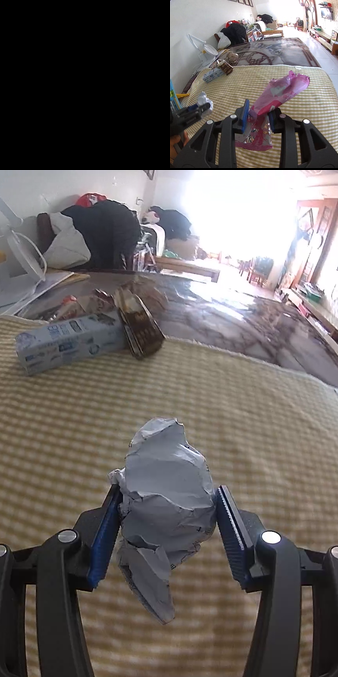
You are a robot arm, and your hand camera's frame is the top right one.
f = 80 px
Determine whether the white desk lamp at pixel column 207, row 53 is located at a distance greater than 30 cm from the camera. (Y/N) Y
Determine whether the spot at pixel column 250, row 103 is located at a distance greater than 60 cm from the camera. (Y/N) N
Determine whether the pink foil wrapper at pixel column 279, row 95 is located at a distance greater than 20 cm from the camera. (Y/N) N
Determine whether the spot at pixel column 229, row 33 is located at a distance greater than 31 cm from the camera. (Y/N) Y
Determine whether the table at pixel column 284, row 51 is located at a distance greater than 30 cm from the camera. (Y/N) Y
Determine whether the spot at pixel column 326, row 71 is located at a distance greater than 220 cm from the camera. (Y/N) N
